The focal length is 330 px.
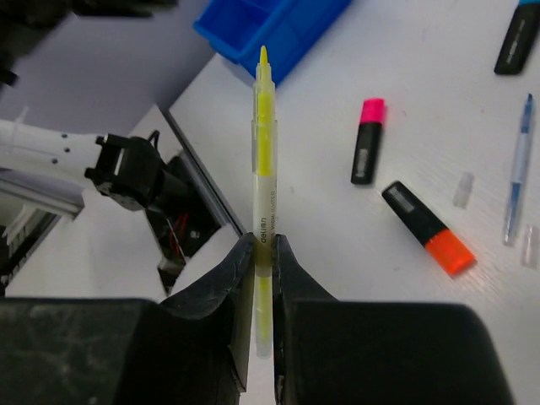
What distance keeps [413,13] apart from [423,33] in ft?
0.136

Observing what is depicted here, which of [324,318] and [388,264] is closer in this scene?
[324,318]

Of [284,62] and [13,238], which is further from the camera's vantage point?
[13,238]

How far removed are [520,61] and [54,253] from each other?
882 millimetres

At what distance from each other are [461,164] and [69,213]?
0.763 metres

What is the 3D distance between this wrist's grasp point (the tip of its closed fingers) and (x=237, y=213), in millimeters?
318

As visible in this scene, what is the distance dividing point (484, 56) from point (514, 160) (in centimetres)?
13.0

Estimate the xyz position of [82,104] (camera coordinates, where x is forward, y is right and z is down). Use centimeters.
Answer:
(63.7, -37.9, -18.6)

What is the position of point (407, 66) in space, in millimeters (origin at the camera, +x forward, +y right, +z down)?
(396, 157, -161)

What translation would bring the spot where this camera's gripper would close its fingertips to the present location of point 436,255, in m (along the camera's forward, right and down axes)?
(0.141, 0.146, 0.030)

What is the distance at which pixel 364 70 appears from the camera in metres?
0.431

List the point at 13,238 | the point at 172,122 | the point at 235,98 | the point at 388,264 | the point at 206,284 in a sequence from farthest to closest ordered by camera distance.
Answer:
1. the point at 13,238
2. the point at 172,122
3. the point at 235,98
4. the point at 388,264
5. the point at 206,284

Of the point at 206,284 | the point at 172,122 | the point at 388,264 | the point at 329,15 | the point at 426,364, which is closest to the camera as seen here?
the point at 426,364

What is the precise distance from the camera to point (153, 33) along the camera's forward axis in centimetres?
62.3

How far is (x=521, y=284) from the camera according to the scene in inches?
10.20

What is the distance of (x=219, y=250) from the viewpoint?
17.63 inches

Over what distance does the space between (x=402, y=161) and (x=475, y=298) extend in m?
0.151

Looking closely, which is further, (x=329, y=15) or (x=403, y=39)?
(x=329, y=15)

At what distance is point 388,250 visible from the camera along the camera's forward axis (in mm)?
328

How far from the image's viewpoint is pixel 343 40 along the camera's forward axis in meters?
0.473

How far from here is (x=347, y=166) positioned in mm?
392

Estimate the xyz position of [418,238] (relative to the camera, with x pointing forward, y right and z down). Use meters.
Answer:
(0.305, 0.131, 0.035)

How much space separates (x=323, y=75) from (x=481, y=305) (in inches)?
13.63

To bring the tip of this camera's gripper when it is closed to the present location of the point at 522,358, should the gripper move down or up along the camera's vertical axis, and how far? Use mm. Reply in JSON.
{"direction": "down", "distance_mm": 98}

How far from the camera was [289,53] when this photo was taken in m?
0.493

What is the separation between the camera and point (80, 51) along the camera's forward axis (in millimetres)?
585

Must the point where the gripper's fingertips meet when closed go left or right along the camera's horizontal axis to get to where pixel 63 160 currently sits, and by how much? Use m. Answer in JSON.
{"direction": "left", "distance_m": 0.255}
